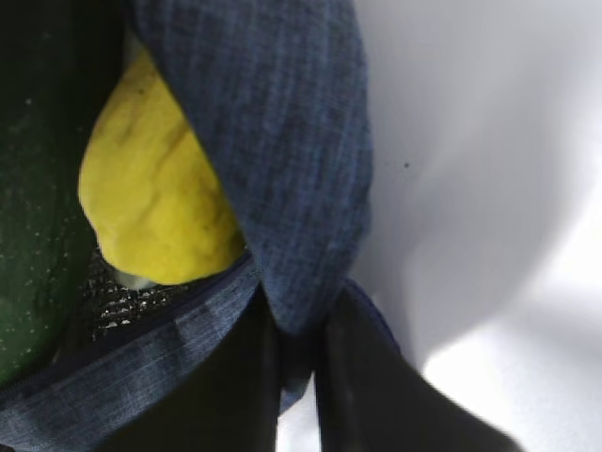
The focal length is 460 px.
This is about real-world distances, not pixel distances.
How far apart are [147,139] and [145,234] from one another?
0.023 meters

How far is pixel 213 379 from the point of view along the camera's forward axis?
74 mm

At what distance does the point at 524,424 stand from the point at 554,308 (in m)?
0.032

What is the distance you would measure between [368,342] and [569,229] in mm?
59

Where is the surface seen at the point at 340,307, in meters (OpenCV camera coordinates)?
(0.008, 0.021, 0.099)

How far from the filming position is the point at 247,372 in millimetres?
76

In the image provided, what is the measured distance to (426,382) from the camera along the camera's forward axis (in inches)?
2.92

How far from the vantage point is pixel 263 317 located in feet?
0.311

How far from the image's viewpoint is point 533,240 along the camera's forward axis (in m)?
0.115

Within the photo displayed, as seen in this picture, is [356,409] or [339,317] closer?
[356,409]

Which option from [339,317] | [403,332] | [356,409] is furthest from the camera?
[403,332]

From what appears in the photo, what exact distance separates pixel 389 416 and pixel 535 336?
7.1 cm

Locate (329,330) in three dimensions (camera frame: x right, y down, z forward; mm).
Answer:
(5, 24, 92)

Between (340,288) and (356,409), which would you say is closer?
(356,409)

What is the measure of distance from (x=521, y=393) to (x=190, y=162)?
10.2 cm

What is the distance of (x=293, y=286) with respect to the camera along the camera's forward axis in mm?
102

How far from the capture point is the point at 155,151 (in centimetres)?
11.2

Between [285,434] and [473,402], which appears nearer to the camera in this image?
[473,402]

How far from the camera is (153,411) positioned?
65mm

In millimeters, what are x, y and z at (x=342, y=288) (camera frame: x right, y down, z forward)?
(9, 18, 107)

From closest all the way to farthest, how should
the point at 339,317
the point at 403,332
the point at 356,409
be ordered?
the point at 356,409 < the point at 339,317 < the point at 403,332

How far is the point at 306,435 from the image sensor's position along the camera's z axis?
180mm
